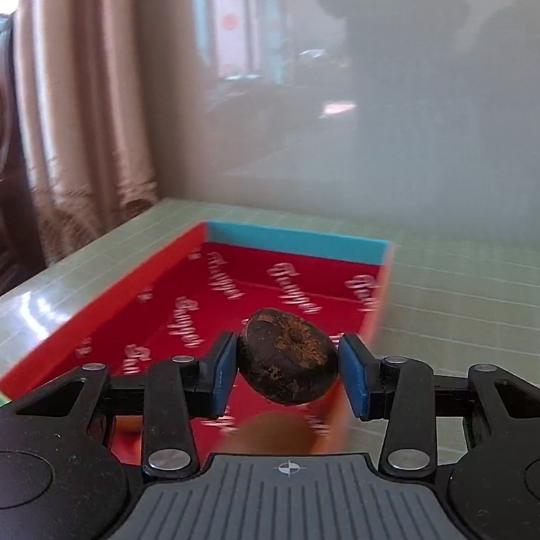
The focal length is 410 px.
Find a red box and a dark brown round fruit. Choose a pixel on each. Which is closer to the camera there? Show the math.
Red box: at (206, 281), depth ≈ 37.1 cm
Dark brown round fruit: at (288, 358), depth ≈ 12.0 cm
Depths: 12.0 < 37.1
Answer: dark brown round fruit
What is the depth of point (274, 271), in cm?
35.6
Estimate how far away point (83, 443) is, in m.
0.060
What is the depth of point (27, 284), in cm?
37.4
